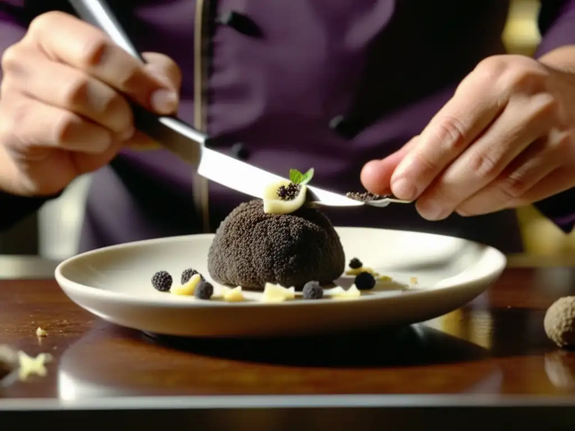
Does the pale yellow garnish piece at <280, 202> fit in 0.06 m of space side to side? Answer yes or no. -> Yes.
What's the straight distance from the food crumb on table at <32, 365> over to the pale yellow garnish piece at <280, 202>? -> The distance is about 0.212 m.
Which is the more distant of the pale yellow garnish piece at <280, 202> and the food crumb on table at <32, 365>? -> The pale yellow garnish piece is farther.
How far does the food crumb on table at <32, 365> extend at its longest? -> 0.018 m, roughly.
